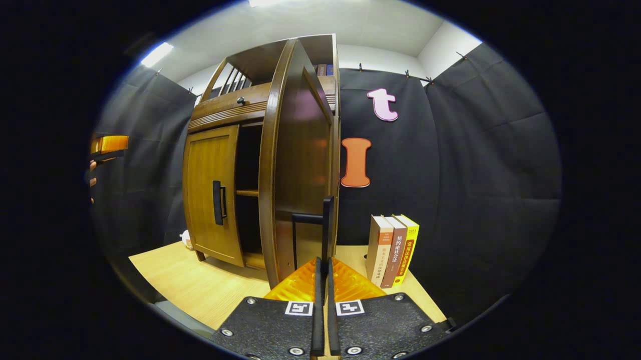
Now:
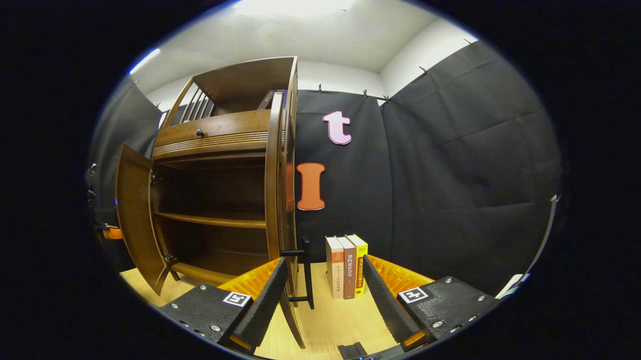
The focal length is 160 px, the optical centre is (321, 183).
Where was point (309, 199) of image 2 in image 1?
[354, 175]
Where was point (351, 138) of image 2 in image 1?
[397, 115]
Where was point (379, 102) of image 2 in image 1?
[423, 82]
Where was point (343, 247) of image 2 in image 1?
[393, 227]
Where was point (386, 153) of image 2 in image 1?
[434, 133]
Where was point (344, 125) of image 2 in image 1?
[390, 102]
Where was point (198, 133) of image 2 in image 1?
[238, 101]
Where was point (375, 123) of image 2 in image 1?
[420, 102]
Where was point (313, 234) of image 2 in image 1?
[356, 214]
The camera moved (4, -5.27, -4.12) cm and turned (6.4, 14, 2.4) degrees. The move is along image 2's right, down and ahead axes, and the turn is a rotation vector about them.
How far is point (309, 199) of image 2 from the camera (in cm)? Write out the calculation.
Same point in image 1: (354, 175)
Lens distortion: small
With the camera's turn undone = (354, 175) rotated by (-6.4, -14, -2.4) degrees = (314, 192)
Shift in y = 192 − 199 = -7 px, too small to triangulate
Depth by eye ≈ 94.9 cm
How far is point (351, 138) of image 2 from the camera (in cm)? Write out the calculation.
Same point in image 1: (397, 115)
Lens distortion: too large to triangulate
Depth by eye ≈ 103.9 cm
